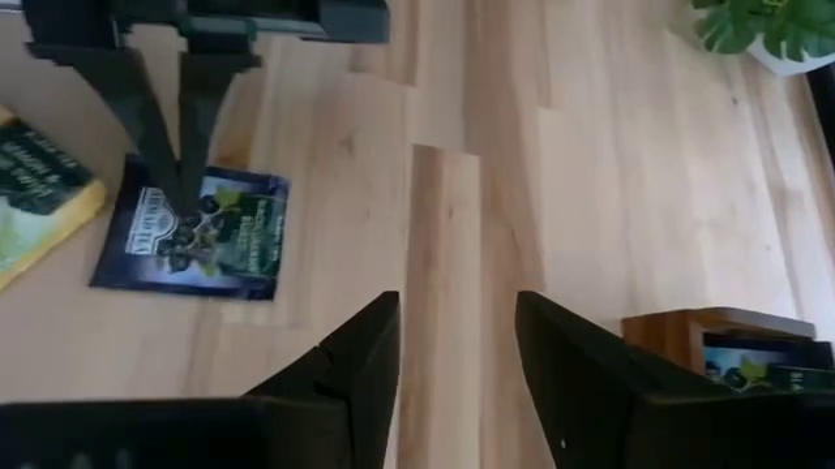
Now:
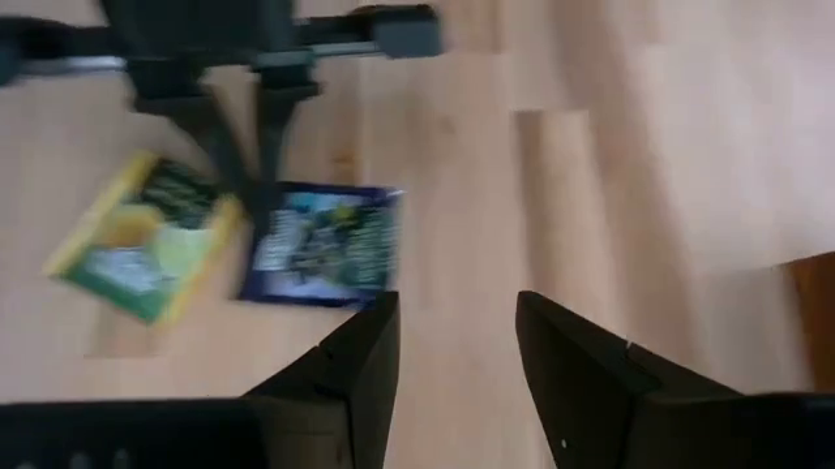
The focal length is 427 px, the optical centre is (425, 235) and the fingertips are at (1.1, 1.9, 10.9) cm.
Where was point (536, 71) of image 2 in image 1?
[442, 111]
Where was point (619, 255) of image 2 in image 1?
[491, 295]
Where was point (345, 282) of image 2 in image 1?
[226, 270]
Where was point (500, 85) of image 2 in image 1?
[406, 116]
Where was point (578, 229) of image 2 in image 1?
[458, 265]
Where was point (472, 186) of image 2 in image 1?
[364, 205]
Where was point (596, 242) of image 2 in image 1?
[473, 280]
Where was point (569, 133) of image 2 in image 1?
[464, 175]
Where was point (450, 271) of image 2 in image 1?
[332, 278]
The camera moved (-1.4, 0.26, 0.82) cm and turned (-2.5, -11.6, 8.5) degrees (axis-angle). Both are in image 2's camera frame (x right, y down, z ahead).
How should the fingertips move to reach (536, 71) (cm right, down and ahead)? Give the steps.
Same point in image 1: (442, 111)
Lens distortion: small
Without the rotation = (442, 111) rotated by (2.5, 11.6, -8.5) degrees = (510, 79)
Parallax in x = 510 − 536 = -26 px
Pixels from centre = 510 − 425 = 85 px
Depth = (focal length × move right − pixels from centre × move ahead) / parallax = (427 × (-1.4) − 85 × 0.82) / (-26) = (-597.8 − 69.7) / (-26) = -667.5 / (-26) = 25.7 cm
Right of the camera ≈ 6.8 cm
Down from the camera ≈ -10.0 cm
Offset = (right, down, depth) − fingertips = (6.8, -10.0, 25.7) − (1.1, 1.9, 10.9) = (5.7, -11.9, 14.8) cm
Would the fingertips close on that exact spot? no
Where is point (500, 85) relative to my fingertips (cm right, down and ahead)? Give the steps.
Same point in image 1: (406, 116)
Lens distortion: small
Without the rotation = (406, 116) rotated by (2.5, 11.6, -8.5) degrees = (474, 92)
Parallax in x = 474 − 500 = -26 px
Pixels from centre = 474 − 425 = 49 px
Depth = (focal length × move right − pixels from centre × move ahead) / parallax = (427 × (-1.4) − 49 × 0.82) / (-26) = (-597.8 − 40.18) / (-26) = -637.98 / (-26) = 24.5 cm
Right of the camera = (x − centre x) × depth / focal length = (500 − 425) × 24.5 / 427 = 4.3 cm
Down from the camera = (y − centre y) × depth / focal length = (85 − 235) × 24.5 / 427 = -8.6 cm
Offset = (right, down, depth) − fingertips = (4.3, -8.6, 24.5) − (1.1, 1.9, 10.9) = (3.2, -10.5, 13.6) cm
Would the fingertips close on that exact spot? no
